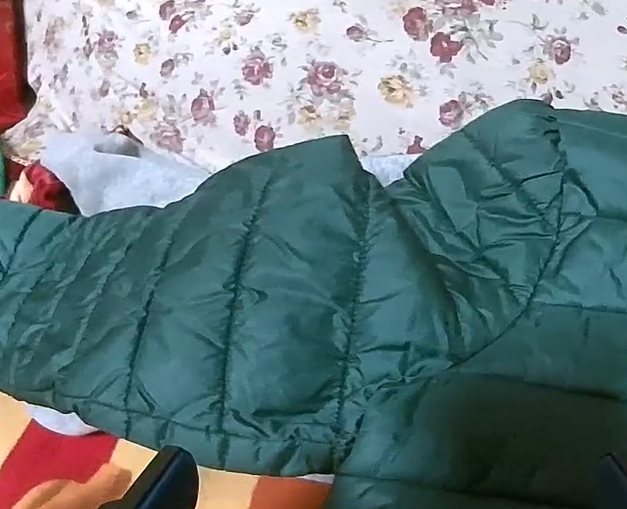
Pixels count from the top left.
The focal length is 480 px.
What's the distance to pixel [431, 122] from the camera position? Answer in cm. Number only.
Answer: 30.3
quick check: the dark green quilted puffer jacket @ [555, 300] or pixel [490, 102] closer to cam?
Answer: dark green quilted puffer jacket @ [555, 300]
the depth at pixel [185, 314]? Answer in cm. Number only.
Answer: 19.8
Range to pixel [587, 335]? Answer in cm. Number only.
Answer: 18.1
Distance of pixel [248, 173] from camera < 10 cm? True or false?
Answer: False.
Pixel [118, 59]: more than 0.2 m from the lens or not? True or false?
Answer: True.
